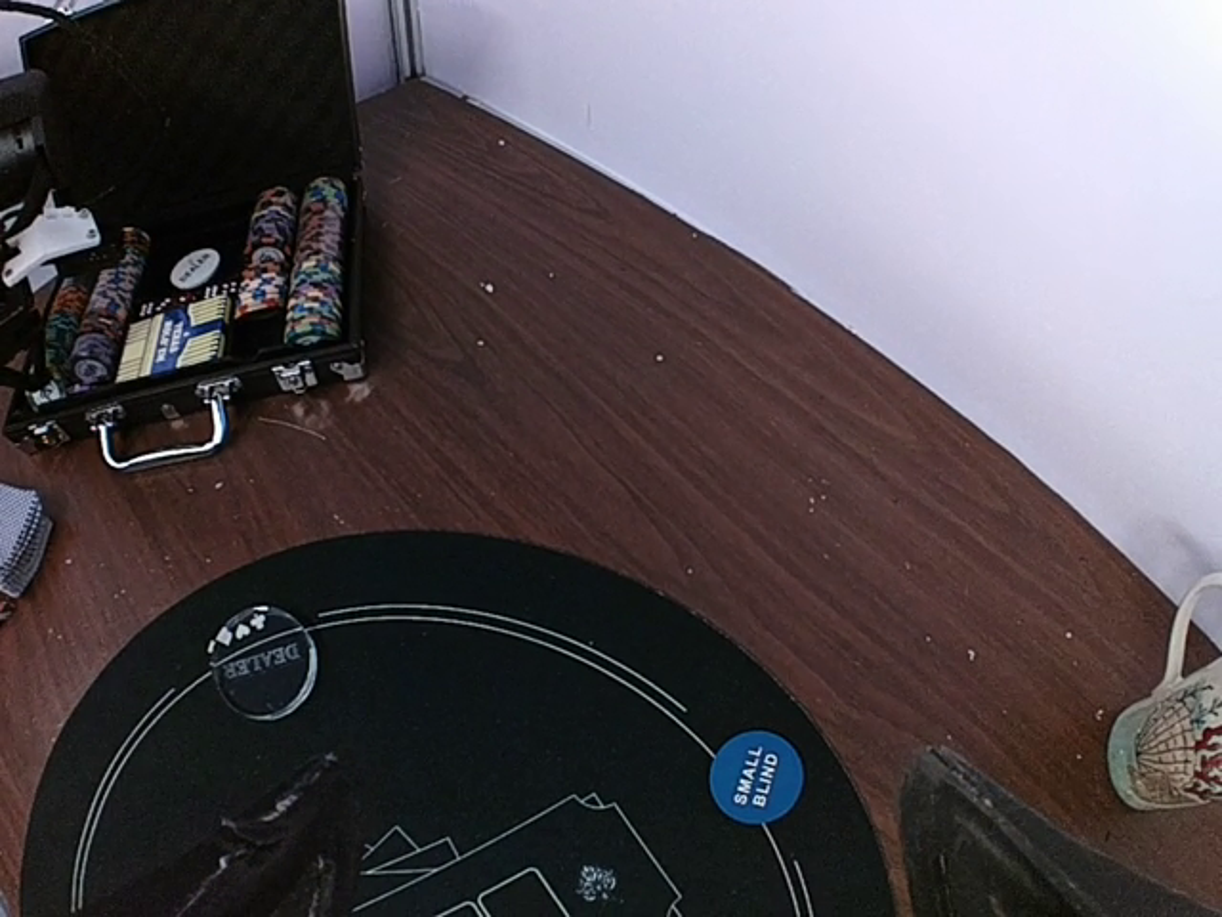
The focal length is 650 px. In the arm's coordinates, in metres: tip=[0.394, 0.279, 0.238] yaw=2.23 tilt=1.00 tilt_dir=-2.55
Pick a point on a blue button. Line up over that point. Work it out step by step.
Blue button: at (757, 774)
Going straight down, the gripper lands at: (584, 825)
Offset right in the picture: about 0.086 m
Offset up in the picture: about 0.023 m
Picture right, in the arm's axes = (cos(yaw), sin(yaw)) = (cos(2.23), sin(2.23)) = (-0.612, 0.790)
Picture up, in the arm's axes = (-sin(yaw), cos(yaw)) = (-0.790, -0.612)
Move = offset right * picture right + offset up * picture up = 0.086 * (-0.612, 0.790) + 0.023 * (-0.790, -0.612) = (-0.071, 0.054) m
Target = tip + move = (0.394, 0.279) + (-0.071, 0.054) = (0.323, 0.333) m
Length of the move = sqrt((-0.071)^2 + 0.054^2) = 0.089 m
Lined up already (within 0.02 m)? 0.089 >= 0.02, so no
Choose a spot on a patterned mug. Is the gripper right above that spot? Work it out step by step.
Patterned mug: at (1152, 744)
Going straight down, the gripper lands at: (584, 825)
Offset right in the picture: about 0.327 m
Offset up in the picture: about -0.006 m (measured parallel to the ground, though from here the point appears above the landing spot)
Picture right, in the arm's axes = (cos(yaw), sin(yaw)) = (cos(2.23), sin(2.23)) = (-0.612, 0.790)
Picture up, in the arm's axes = (-sin(yaw), cos(yaw)) = (-0.790, -0.612)
Move = offset right * picture right + offset up * picture up = 0.327 * (-0.612, 0.790) + (-0.006) * (-0.790, -0.612) = (-0.195, 0.262) m
Target = tip + move = (0.394, 0.279) + (-0.195, 0.262) = (0.199, 0.541) m
Length of the move = sqrt((-0.195)^2 + 0.262^2) = 0.327 m
Lined up (within 0.02 m)? 0.327 >= 0.02, so no
